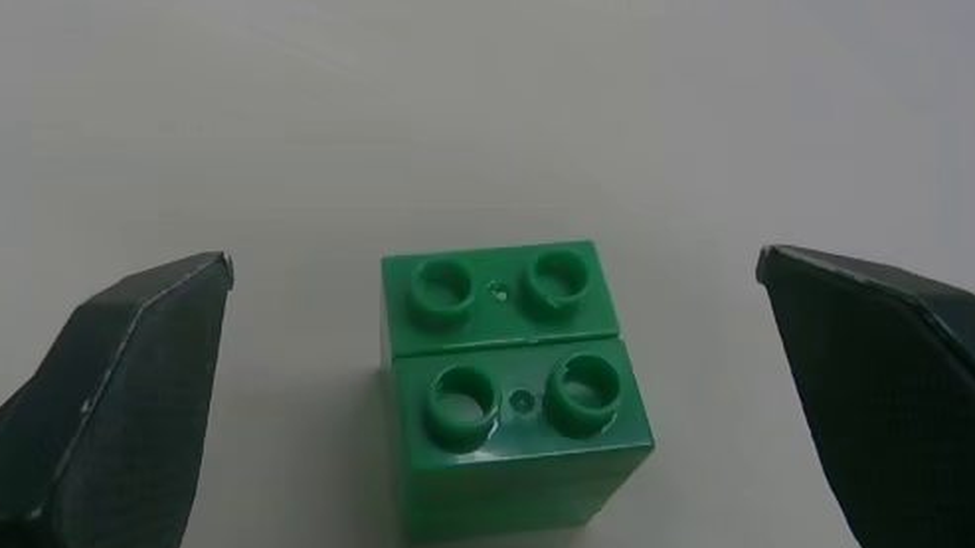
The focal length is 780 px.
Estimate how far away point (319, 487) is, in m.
0.117
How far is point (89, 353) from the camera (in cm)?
6.6
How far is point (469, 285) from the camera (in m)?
0.106
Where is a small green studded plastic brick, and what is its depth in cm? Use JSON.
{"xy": [515, 378], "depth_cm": 10.0}
